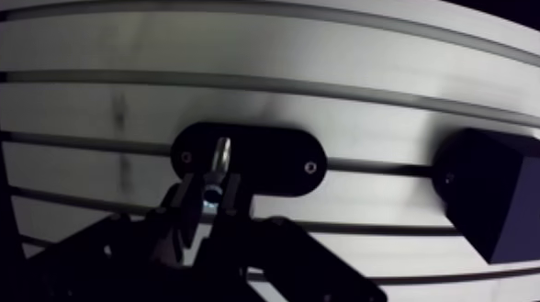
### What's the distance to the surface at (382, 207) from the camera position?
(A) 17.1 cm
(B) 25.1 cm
(B) 25.1 cm

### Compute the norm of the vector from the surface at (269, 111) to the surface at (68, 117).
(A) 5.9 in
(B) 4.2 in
(A) 5.9 in

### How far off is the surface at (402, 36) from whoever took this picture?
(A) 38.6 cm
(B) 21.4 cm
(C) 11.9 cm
(B) 21.4 cm

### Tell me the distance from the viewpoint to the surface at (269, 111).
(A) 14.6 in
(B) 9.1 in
(B) 9.1 in

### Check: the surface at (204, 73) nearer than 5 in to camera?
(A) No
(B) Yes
(A) No

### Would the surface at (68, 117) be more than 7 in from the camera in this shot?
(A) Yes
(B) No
(A) Yes

